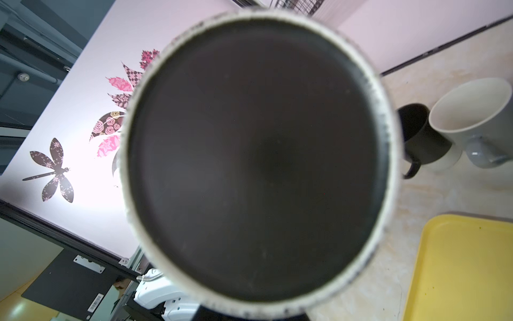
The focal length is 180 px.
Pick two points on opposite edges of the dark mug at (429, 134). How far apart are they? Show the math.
Physical span ≈ 11.6 cm
Edge pixels: (427, 107), (432, 169)
Apparent span = sqrt((432 - 427)^2 + (169 - 107)^2) = 62 px
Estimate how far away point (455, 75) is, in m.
0.396
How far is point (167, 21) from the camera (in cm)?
65.9
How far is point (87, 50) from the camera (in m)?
0.613
